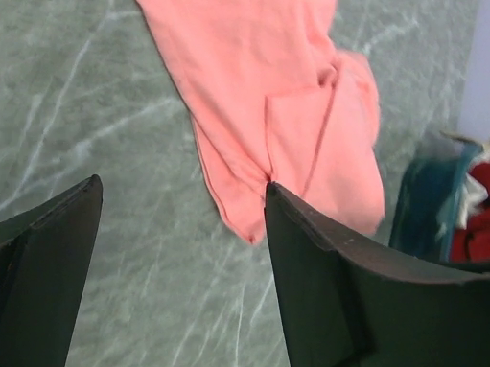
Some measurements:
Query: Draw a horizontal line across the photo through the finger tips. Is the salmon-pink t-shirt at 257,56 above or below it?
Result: The salmon-pink t-shirt at 257,56 appears above the finger tips in the photo.
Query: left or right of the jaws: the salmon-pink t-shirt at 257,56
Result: Right!
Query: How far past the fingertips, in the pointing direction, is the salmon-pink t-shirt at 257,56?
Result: 17.4 cm or so.
